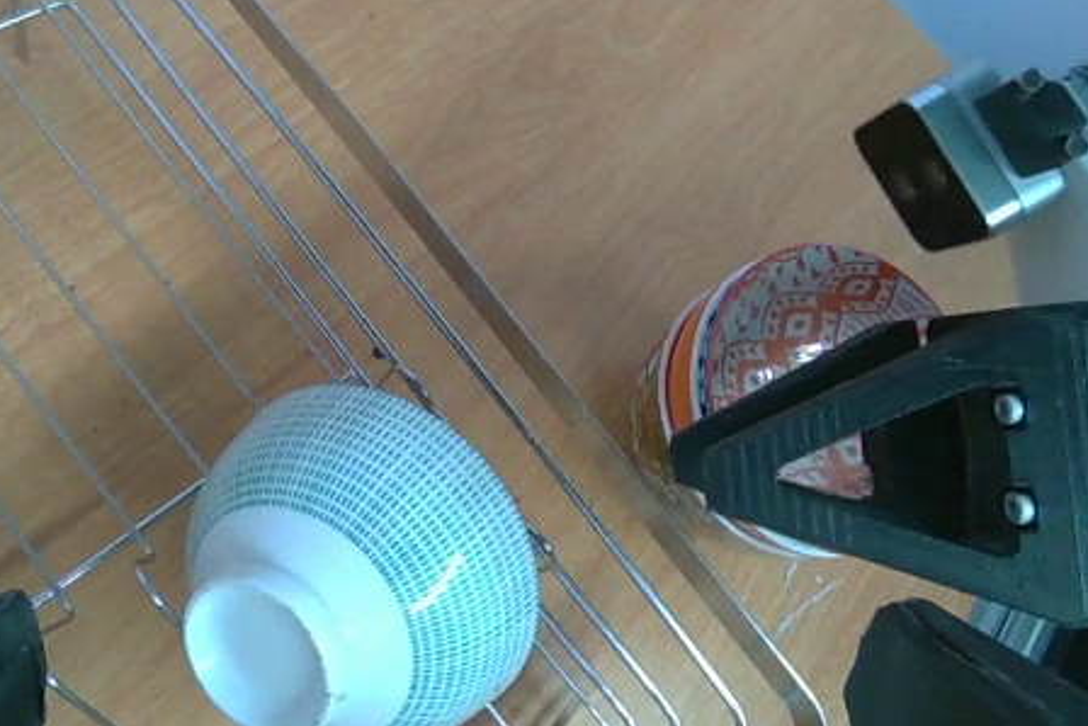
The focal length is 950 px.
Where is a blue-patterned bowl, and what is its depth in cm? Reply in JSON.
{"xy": [363, 610], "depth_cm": 24.4}
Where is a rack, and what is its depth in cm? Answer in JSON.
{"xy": [1, 193], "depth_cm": 37.1}
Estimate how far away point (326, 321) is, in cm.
39.8
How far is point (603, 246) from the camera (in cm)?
46.3
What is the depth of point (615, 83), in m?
0.505
